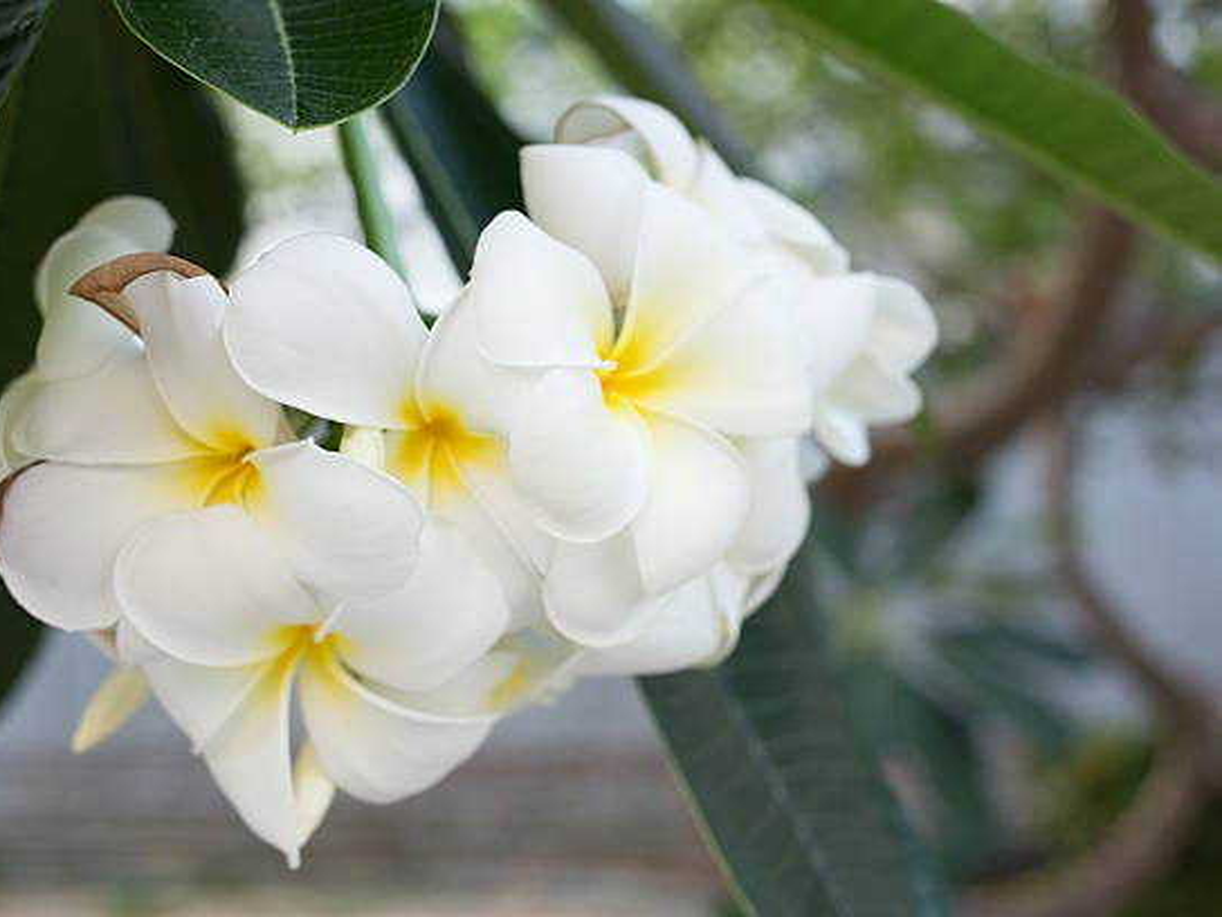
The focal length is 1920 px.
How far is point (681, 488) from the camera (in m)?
0.344
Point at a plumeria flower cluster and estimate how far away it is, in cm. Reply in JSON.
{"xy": [434, 461], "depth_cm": 35.0}
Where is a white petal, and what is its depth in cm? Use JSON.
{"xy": [75, 536], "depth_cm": 34.3}
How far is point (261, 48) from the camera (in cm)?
34.8
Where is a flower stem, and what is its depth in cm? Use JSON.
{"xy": [369, 192], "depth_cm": 40.4}
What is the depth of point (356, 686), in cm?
36.2
